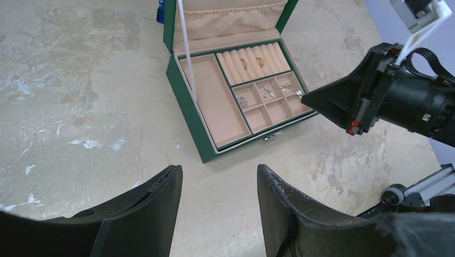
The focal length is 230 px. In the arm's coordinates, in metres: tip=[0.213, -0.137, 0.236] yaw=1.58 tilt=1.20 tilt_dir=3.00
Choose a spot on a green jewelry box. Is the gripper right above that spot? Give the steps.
Green jewelry box: pixel (241, 104)
Going straight down, the gripper lands at: (169, 194)
Offset right in the image ≈ 0.097 m
Offset up in the image ≈ 0.144 m
Image right, in the arm's axes = (cos(yaw), sin(yaw)) = (cos(1.58), sin(1.58)) = (-0.009, 1.000)
Image up, in the arm's axes = (-sin(yaw), cos(yaw)) = (-1.000, -0.009)
Move = offset right * image right + offset up * image up = 0.097 * (-0.009, 1.000) + 0.144 * (-1.000, -0.009) = (-0.145, 0.096) m
New position = tip + move = (0.213, -0.137) + (-0.145, 0.096) = (0.068, -0.041) m
Length of the move = sqrt((-0.145)^2 + 0.096^2) = 0.174 m
Lined up (within 0.02 m)? 0.174 >= 0.02, so no
